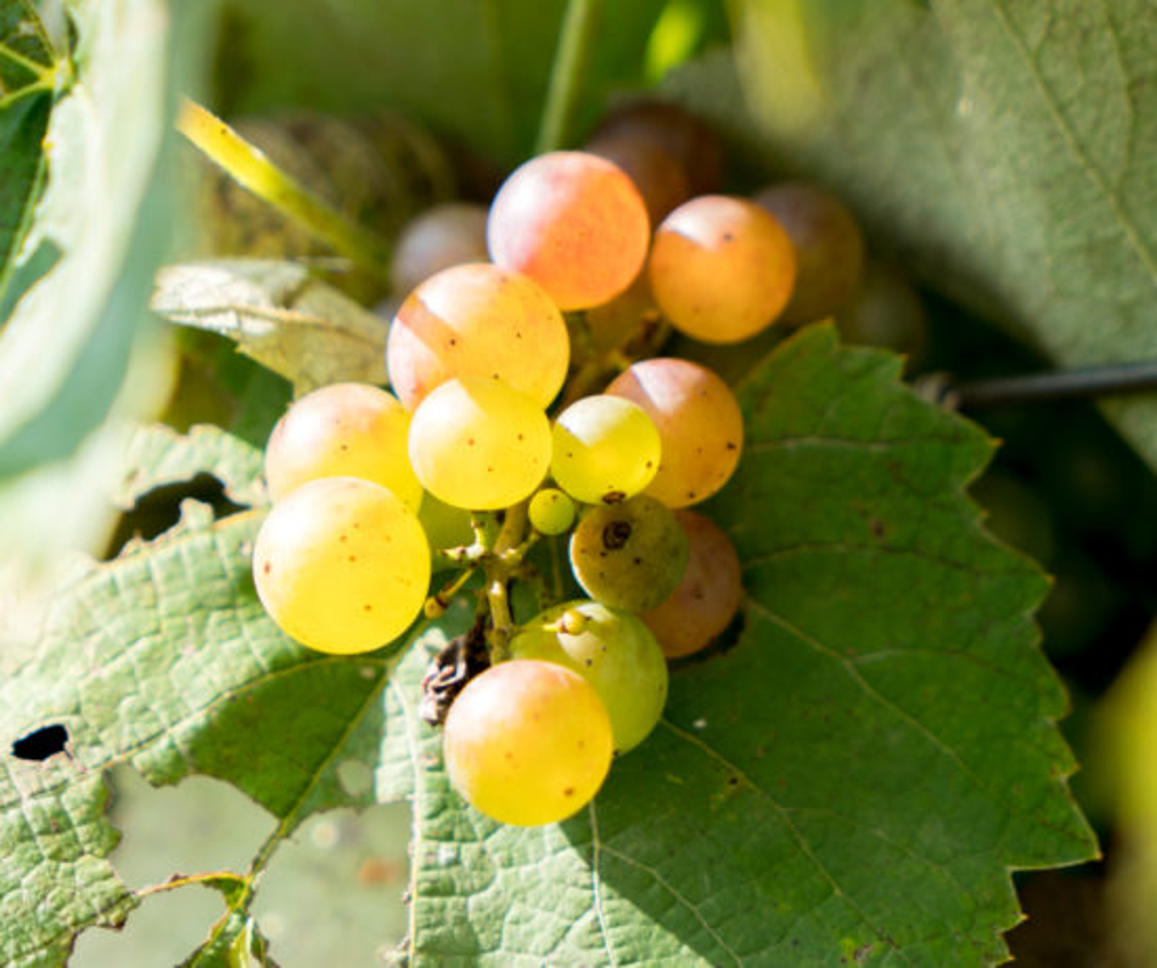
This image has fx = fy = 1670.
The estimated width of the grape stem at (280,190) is 0.3 cm.
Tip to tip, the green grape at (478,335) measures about 1.5 cm.
